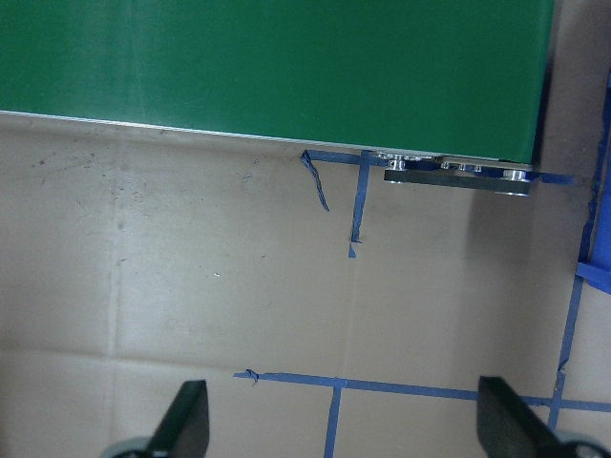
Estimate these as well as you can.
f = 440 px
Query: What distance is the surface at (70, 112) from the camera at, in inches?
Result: Approximately 15.0 inches.
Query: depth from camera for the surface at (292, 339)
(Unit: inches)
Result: 18.7 inches, roughly.
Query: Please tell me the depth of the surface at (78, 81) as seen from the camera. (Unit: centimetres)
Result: About 37.9 centimetres from the camera.
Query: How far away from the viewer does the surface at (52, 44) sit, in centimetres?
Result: Roughly 37.7 centimetres from the viewpoint.
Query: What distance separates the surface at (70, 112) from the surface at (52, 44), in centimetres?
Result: Roughly 5.9 centimetres in a straight line.
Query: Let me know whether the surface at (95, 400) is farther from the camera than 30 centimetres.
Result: yes
